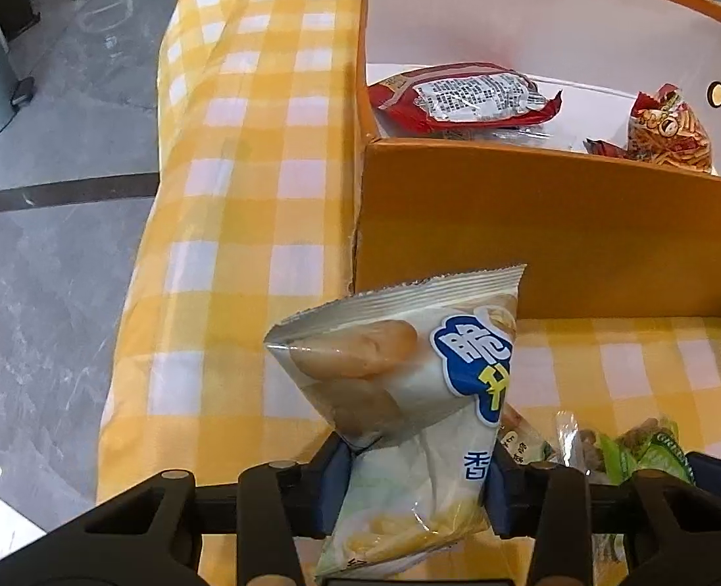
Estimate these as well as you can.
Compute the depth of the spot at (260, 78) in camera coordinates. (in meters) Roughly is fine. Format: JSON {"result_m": 0.33}
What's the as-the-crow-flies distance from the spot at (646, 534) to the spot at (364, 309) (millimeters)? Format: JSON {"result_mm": 85}
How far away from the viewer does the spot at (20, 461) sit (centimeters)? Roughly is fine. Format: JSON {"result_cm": 57}
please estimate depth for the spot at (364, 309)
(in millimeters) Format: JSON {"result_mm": 127}
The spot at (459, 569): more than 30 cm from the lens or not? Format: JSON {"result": false}
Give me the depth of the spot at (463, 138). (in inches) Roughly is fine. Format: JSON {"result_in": 11}
